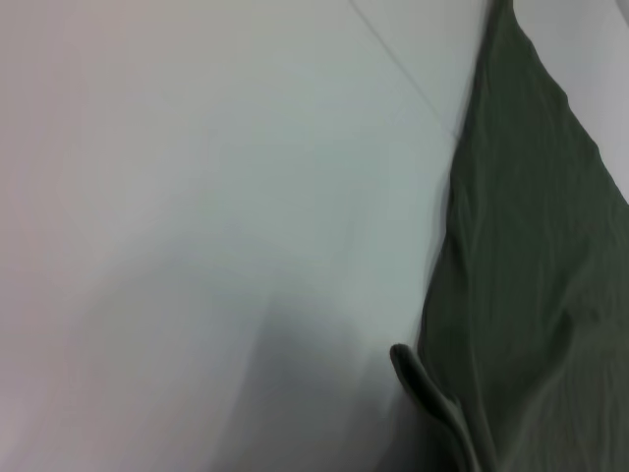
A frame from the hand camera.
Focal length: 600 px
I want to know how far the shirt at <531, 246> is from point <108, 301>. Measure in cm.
Taking depth into account, the shirt at <531, 246> and point <108, 301> are 34.3 centimeters apart.
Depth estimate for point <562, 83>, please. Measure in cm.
The camera depth at point <562, 83> is 59.7 centimeters.
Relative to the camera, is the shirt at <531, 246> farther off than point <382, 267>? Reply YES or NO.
YES
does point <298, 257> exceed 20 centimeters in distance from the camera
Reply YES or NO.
YES
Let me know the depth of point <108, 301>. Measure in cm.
The picture puts point <108, 301> at a depth of 20.0 centimeters.
